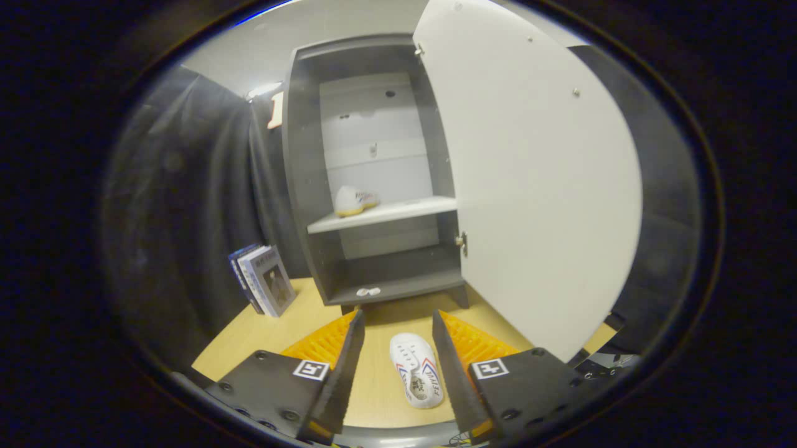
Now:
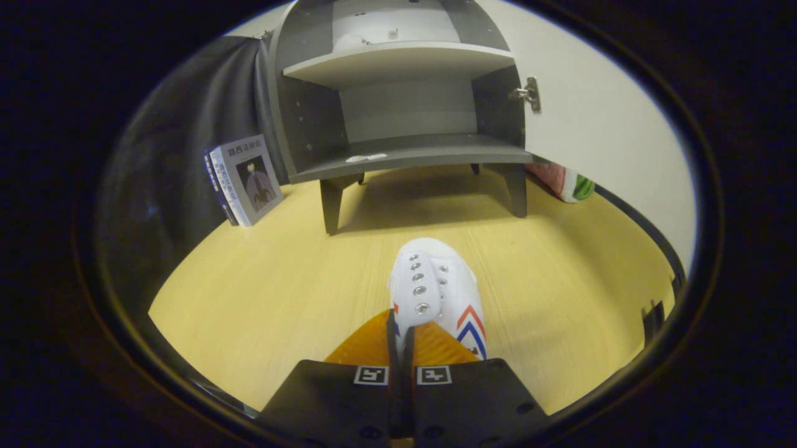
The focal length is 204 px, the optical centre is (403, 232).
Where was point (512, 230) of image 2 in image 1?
[461, 320]
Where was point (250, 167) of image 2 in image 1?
[272, 274]
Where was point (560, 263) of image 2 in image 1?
[492, 336]
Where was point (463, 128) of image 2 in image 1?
[429, 242]
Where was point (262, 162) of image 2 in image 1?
[278, 269]
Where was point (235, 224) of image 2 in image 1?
[261, 313]
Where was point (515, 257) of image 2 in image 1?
hidden
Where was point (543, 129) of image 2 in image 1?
[471, 269]
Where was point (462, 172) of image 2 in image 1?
hidden
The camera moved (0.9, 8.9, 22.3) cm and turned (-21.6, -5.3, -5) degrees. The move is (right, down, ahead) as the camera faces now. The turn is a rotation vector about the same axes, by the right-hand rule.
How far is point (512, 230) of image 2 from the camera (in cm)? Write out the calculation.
Same point in image 1: (461, 320)
Lens distortion: too large to triangulate
Depth ≈ 28.3 cm
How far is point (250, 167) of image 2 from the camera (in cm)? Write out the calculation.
Same point in image 1: (272, 274)
Lens distortion: too large to triangulate
Depth ≈ 39.7 cm
